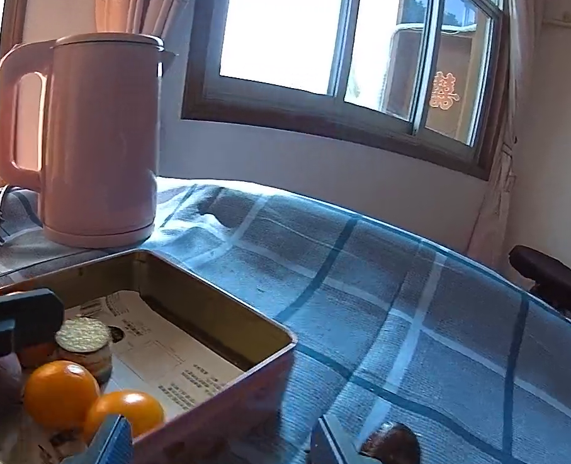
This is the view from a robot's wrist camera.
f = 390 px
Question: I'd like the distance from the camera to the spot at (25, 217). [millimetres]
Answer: 403mm

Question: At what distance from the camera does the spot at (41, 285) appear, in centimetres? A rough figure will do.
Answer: 21cm

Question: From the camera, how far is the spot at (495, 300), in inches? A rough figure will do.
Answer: 14in

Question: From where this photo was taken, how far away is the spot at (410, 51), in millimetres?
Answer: 1678mm

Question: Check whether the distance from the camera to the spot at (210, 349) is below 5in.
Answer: no

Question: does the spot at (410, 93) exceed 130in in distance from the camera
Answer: no

